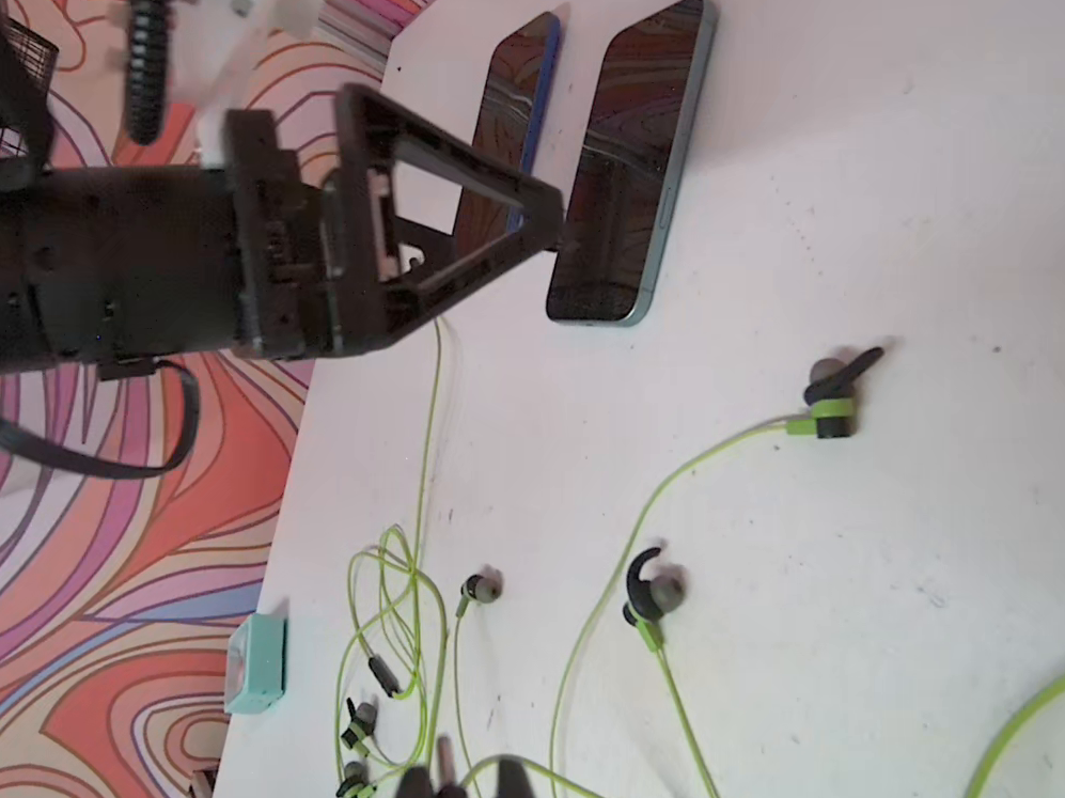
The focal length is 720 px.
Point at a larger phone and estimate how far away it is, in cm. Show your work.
Pixel: (652, 71)
Edge pixels: (594, 324), (666, 7)
Size in the image = sqrt((666 - 594)**2 + (324 - 7)**2) = 325 px
Actual size ~ 15.5 cm
Depth = focal length * actual size / size in the image = 720 * 15.5 / 325 = 34.3 cm
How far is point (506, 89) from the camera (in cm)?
47.7
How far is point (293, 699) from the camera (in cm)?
55.0
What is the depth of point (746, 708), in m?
0.241
